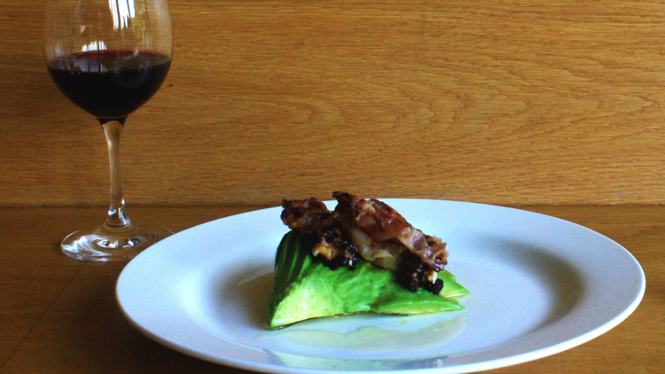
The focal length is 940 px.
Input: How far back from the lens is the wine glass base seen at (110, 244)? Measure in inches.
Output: Roughly 23.6 inches
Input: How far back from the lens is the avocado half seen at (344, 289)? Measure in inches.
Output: Roughly 19.1 inches
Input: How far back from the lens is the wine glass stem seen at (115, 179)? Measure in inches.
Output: Roughly 24.2 inches
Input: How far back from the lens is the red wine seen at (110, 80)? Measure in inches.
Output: Roughly 22.0 inches
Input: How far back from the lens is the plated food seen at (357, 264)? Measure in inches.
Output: Roughly 19.6 inches
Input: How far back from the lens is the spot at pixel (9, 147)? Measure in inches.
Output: Roughly 27.1 inches
